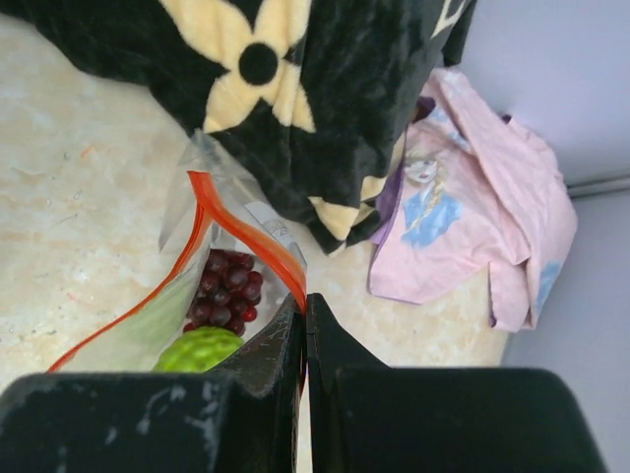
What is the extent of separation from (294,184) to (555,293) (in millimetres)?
492

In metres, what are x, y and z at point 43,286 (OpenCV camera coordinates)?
(-0.252, 0.043, 0.354)

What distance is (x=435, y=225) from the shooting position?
19.49 inches

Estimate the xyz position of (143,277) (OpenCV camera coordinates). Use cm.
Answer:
(-17.4, 3.8, 38.9)

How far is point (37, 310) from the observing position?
1.151ft

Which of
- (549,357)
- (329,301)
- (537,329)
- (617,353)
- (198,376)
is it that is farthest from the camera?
(537,329)

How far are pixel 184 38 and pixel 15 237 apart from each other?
0.776 ft

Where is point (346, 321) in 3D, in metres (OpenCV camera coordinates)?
(0.039, 0.102, 0.481)

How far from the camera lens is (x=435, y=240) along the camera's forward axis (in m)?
0.511

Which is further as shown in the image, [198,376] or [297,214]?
[297,214]

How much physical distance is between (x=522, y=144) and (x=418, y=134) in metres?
0.179

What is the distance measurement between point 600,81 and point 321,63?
41.6 cm

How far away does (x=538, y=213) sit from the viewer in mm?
554

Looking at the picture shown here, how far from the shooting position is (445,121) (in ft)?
1.608

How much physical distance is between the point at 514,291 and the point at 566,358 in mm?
116

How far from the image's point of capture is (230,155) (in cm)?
37.9

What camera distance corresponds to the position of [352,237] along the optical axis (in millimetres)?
475

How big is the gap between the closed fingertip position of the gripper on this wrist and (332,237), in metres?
0.279

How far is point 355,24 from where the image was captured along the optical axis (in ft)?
0.998

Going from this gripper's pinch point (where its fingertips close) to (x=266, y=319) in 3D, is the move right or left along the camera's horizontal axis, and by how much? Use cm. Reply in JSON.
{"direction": "left", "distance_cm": 5.0}

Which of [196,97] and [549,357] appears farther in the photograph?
[549,357]

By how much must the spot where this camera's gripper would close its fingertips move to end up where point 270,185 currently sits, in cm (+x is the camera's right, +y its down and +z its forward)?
(-4.2, -7.5, 24.4)

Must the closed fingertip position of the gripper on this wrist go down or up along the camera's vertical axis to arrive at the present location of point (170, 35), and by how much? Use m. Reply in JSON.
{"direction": "up", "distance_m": 0.179}

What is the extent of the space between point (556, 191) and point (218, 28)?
53.9 centimetres

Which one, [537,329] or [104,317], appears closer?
[104,317]

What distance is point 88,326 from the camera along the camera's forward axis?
1.202ft

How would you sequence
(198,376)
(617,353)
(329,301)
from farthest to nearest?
(617,353) → (329,301) → (198,376)
